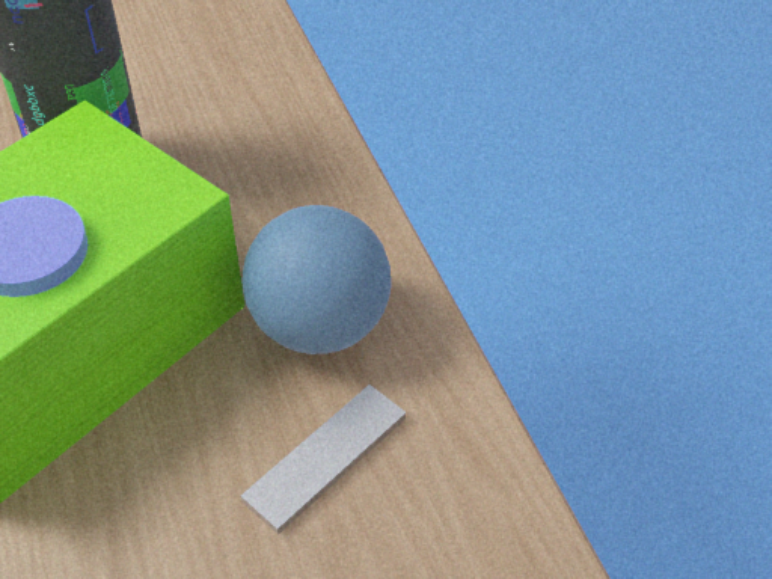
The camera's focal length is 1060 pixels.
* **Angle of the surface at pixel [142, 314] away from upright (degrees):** 0
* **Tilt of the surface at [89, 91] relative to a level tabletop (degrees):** 90
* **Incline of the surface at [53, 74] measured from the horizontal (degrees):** 90
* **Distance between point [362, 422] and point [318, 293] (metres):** 0.06
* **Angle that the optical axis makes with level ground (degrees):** 49
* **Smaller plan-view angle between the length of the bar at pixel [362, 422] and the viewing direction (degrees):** 43
